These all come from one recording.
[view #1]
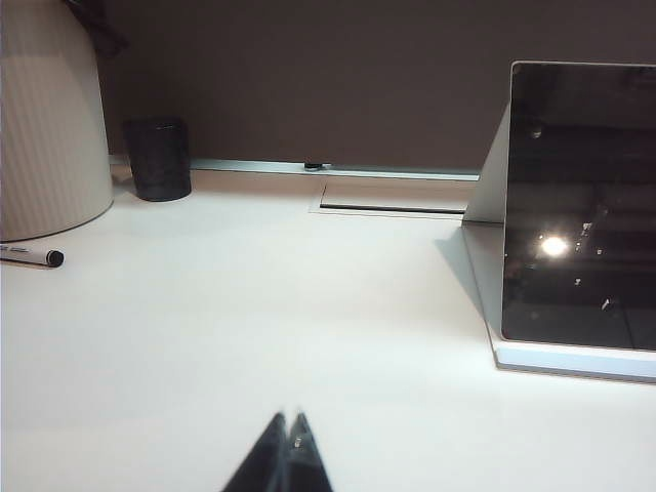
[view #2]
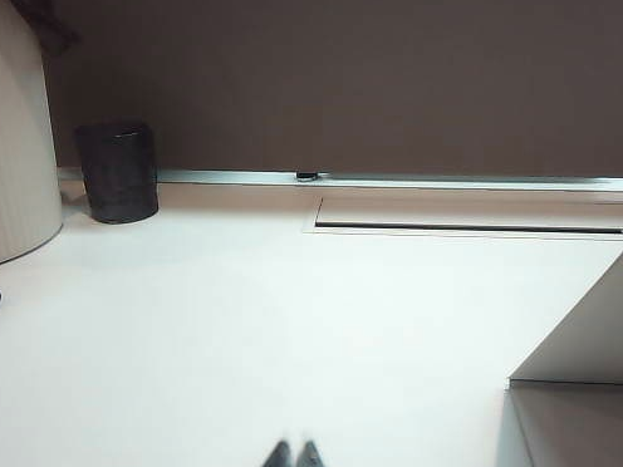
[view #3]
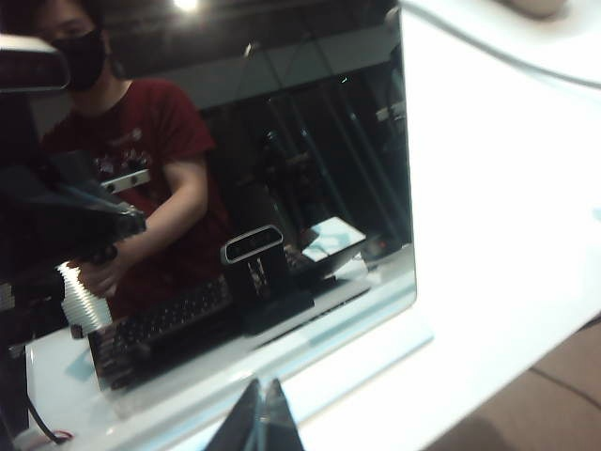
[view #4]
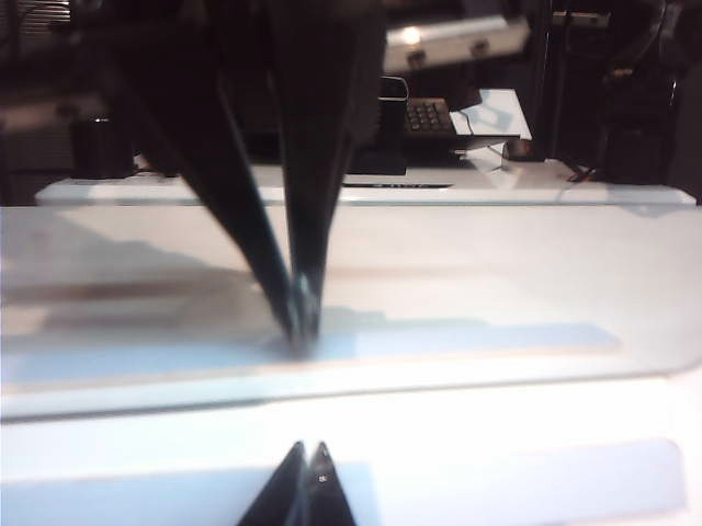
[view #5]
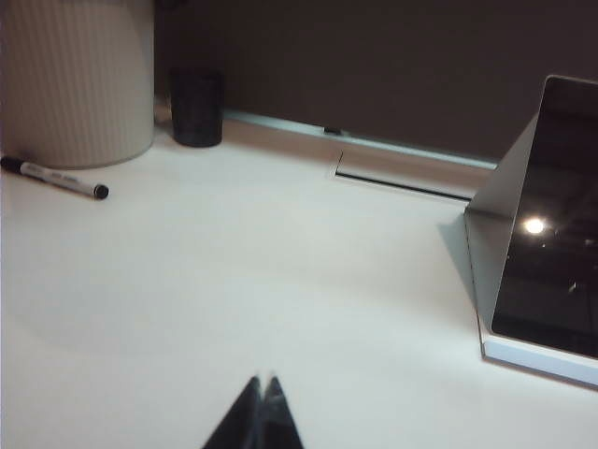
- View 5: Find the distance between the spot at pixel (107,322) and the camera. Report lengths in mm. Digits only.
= 342
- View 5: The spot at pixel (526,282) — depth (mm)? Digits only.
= 377
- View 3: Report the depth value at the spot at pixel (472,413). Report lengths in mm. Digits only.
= 211
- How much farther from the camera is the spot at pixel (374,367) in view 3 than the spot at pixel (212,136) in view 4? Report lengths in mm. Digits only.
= 110
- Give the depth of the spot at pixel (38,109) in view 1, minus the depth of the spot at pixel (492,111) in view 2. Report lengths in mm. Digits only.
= -204
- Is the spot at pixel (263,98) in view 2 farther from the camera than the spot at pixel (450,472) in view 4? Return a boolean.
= true
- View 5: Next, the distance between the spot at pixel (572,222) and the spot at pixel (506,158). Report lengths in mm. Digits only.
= 96
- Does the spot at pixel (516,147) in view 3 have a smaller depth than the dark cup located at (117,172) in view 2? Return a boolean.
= true
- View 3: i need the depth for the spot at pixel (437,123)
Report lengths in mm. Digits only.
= 345
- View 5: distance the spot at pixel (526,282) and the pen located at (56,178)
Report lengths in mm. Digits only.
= 510
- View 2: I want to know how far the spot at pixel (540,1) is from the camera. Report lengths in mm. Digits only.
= 621
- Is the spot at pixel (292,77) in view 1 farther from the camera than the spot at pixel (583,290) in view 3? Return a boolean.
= true
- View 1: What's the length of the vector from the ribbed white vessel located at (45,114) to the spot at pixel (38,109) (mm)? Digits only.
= 9
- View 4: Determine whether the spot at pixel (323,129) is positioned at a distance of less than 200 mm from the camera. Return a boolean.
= true
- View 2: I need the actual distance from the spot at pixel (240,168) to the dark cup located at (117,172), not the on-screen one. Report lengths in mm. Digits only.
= 168
